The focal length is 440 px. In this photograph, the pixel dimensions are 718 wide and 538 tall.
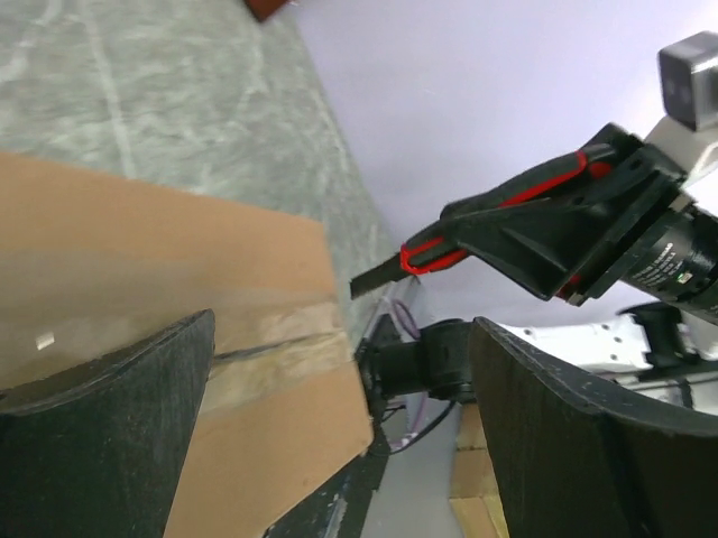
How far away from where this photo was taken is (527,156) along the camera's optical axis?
0.666 m

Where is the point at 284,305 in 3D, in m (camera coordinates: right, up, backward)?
(-0.043, -0.020, -0.256)

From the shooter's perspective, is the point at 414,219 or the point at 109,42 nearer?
the point at 109,42

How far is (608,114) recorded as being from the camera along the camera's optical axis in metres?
0.610

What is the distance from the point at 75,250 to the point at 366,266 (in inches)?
19.39

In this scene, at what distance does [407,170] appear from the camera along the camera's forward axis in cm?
72.7

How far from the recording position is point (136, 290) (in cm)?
17.3

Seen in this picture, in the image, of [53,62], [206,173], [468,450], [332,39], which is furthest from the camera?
[468,450]

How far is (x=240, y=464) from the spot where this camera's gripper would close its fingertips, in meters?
0.099

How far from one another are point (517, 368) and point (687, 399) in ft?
2.265

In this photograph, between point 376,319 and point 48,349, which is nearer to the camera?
point 48,349

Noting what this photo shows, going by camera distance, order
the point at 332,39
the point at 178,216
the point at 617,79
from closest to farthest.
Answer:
1. the point at 178,216
2. the point at 617,79
3. the point at 332,39

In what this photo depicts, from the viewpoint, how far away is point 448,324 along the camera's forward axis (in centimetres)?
49.5

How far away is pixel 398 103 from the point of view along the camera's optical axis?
0.685m

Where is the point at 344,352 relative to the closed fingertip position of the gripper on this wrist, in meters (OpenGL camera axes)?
(-0.003, -0.038, -0.154)

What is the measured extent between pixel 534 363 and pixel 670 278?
0.223m

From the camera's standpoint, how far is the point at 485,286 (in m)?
0.794

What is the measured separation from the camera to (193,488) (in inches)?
6.86

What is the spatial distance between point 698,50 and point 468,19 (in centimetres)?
45.4

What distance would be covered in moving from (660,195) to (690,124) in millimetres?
48

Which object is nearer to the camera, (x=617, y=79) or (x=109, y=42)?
(x=109, y=42)

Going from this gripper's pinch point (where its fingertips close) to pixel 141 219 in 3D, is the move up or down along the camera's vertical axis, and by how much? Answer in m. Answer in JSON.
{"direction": "up", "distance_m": 0.040}

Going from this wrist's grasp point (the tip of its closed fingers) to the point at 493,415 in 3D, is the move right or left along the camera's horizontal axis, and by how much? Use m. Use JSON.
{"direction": "right", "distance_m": 0.043}

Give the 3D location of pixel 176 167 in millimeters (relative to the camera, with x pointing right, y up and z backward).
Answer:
(-146, 84, -353)

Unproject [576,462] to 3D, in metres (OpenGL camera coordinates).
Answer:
(0.038, -0.033, -0.075)

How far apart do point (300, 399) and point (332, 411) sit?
33 mm

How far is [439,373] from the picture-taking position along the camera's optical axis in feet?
1.564
